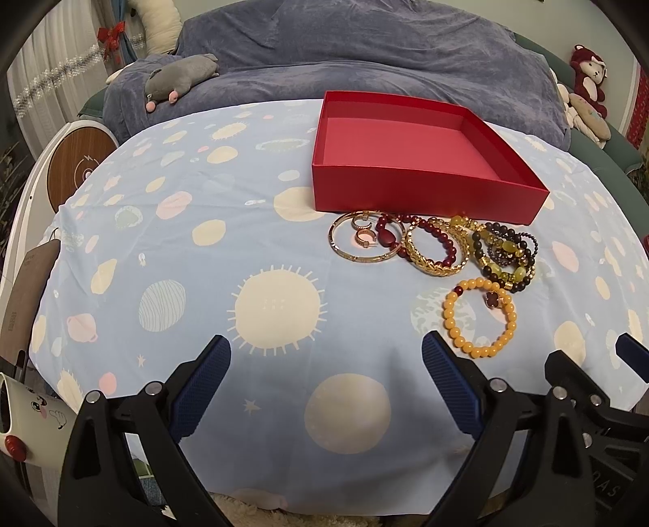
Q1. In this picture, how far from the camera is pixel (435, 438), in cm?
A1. 11.0

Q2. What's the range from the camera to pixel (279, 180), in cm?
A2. 25.6

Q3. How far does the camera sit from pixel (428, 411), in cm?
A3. 12.1

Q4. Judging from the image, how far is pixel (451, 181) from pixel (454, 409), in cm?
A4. 17.5

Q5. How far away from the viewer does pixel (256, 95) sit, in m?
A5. 0.750

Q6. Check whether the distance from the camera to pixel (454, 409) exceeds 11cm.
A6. No

